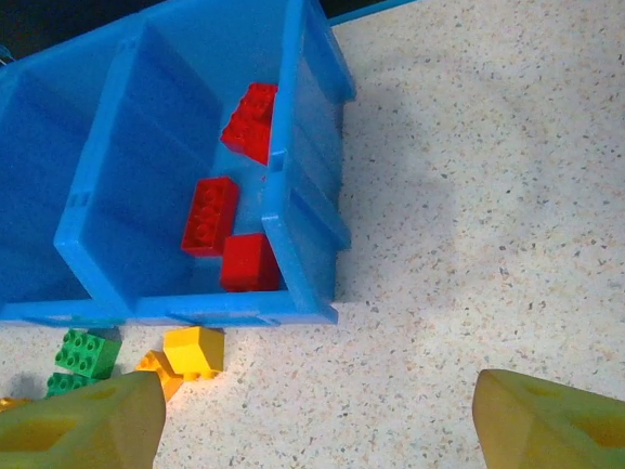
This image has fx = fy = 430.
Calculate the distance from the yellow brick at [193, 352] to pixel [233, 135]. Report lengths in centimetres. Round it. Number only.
18
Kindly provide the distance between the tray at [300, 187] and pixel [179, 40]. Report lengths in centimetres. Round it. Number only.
21
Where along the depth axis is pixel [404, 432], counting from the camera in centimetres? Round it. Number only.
25
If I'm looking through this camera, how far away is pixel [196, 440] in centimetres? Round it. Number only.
30
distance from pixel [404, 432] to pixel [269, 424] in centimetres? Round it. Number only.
9
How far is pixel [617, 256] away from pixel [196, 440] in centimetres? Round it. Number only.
30
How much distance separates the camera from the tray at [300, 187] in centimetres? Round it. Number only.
23
